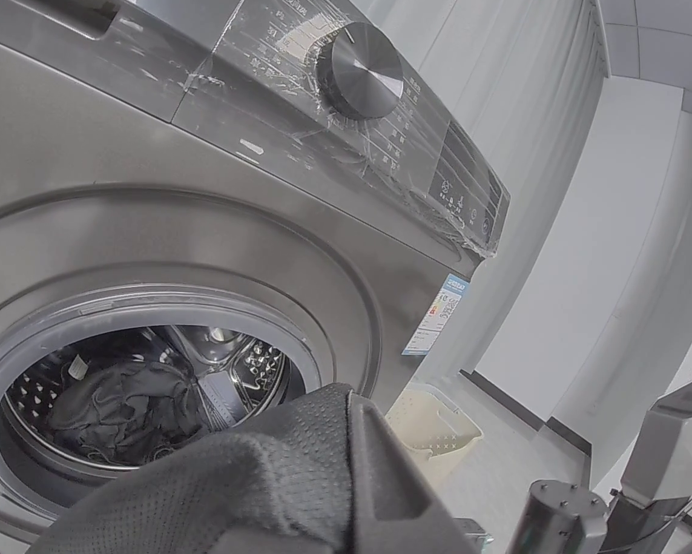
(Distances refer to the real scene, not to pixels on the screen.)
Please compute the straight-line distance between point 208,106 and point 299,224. 96mm.
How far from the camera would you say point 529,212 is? 1734mm.
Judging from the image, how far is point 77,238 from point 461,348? 2163mm.
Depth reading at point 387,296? 305mm.
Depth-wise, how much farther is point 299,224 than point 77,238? 69mm.
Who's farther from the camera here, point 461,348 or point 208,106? Point 461,348.
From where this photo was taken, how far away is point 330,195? 207mm.
